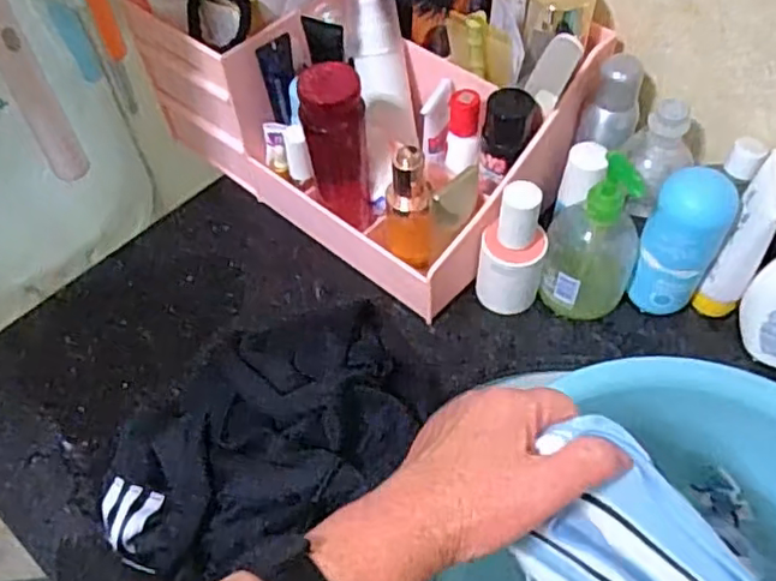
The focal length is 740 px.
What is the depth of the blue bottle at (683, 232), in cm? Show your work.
Edge pixels: (714, 168), (642, 312)
Physical span: about 12.1 cm
Span in pixels = sqrt((714 - 642)^2 + (312 - 168)^2) = 161 px
Depth = focal length * physical span / span in pixels = 740 * 12.1 / 161 = 55.6 cm
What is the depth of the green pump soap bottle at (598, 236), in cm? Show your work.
Edge pixels: (609, 152), (586, 320)
Physical span: about 12.9 cm
Span in pixels = sqrt((609 - 586)^2 + (320 - 152)^2) = 170 px
Depth = focal length * physical span / span in pixels = 740 * 12.9 / 170 = 56.2 cm
